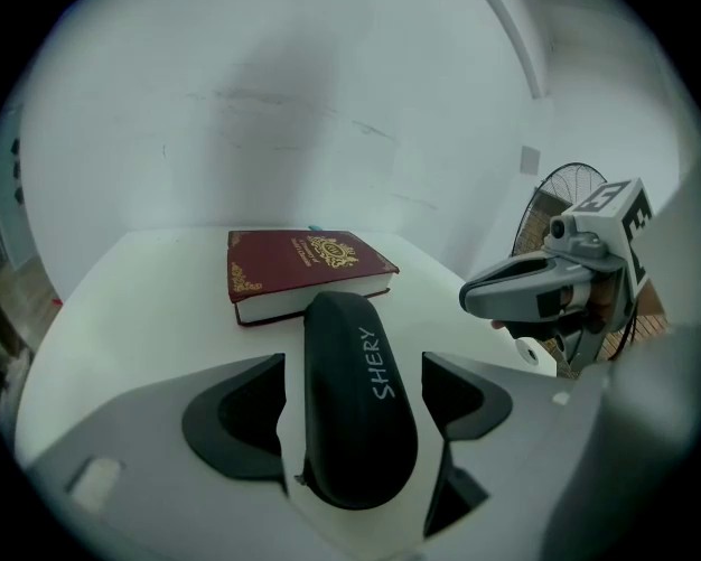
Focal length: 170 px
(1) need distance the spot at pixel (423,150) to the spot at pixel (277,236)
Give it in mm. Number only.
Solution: 533
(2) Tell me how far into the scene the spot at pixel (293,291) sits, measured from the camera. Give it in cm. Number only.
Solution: 16.3
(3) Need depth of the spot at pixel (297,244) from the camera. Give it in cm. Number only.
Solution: 23.5
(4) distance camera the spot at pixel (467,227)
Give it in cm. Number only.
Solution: 83.4
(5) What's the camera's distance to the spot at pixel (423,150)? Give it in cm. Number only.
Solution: 43.8
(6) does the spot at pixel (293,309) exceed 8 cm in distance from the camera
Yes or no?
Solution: Yes
